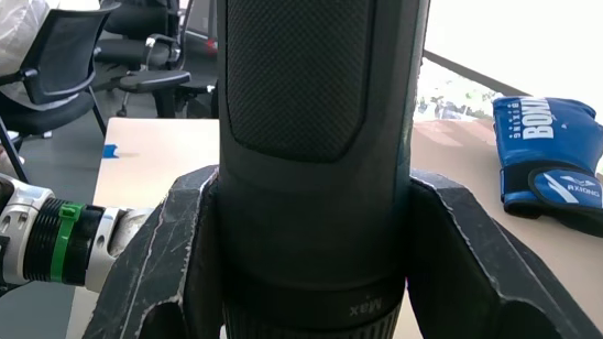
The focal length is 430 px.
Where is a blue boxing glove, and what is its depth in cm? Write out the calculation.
Pixel: (550, 140)
Opposite edges: (501, 172), (597, 162)
Size in the image = √((597 - 501)² + (172 - 162)²) = 97 px
Physical size ≈ 14.2 cm
Depth = focal length · physical size / size in the image = 430 · 14.2 / 97 = 62.9 cm
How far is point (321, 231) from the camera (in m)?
0.070
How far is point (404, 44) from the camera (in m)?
0.063
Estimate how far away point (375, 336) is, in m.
0.081
